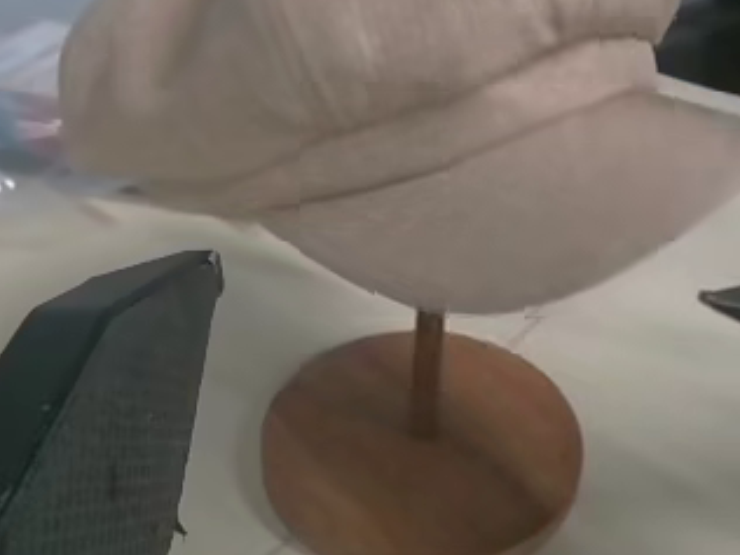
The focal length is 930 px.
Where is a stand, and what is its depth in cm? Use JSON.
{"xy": [418, 455], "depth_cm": 37.8}
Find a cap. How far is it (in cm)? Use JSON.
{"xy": [403, 43], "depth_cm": 21.7}
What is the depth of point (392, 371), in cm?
41.9
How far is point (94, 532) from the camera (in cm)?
6.9
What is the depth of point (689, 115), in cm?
24.5
